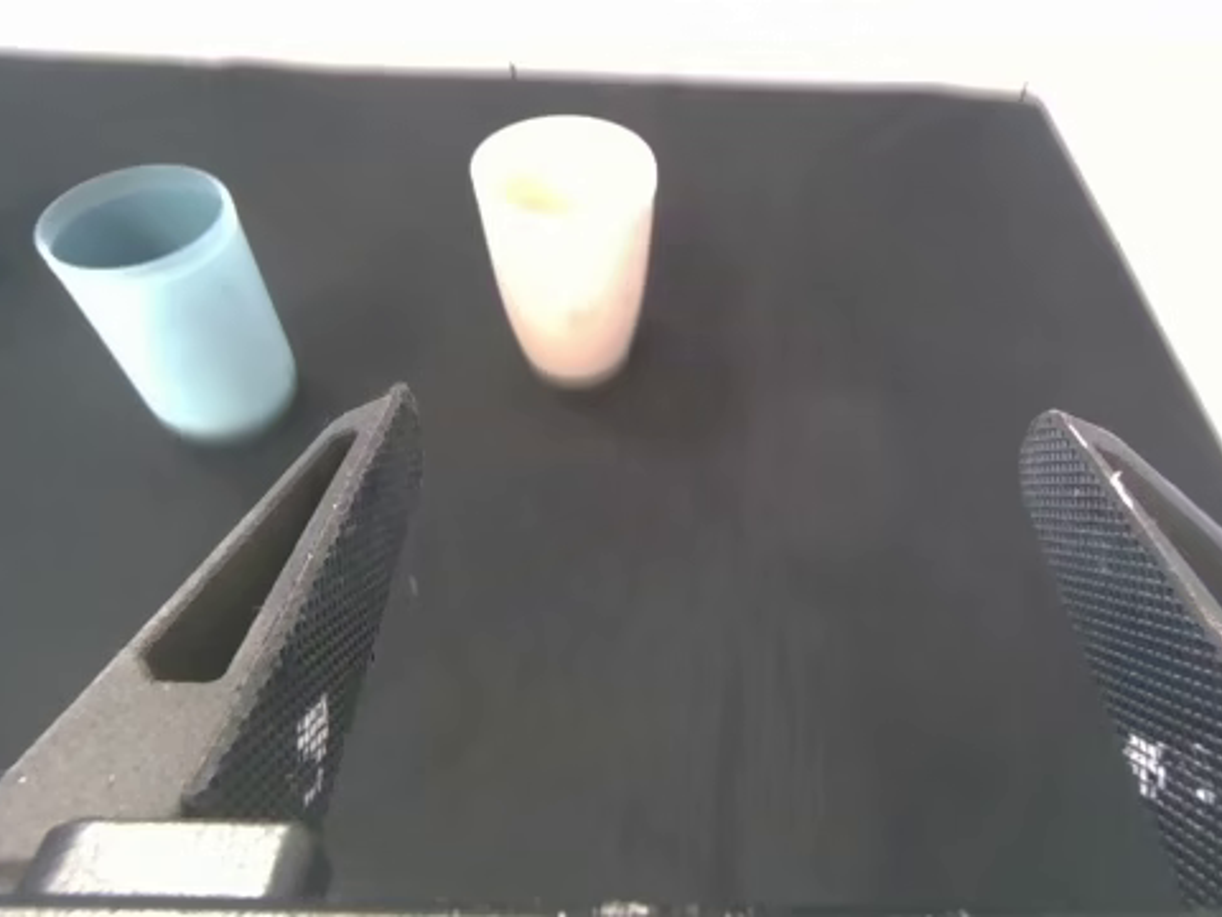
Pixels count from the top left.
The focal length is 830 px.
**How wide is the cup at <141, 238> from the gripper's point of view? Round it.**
0.07 meters

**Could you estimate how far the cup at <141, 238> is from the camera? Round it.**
0.36 meters

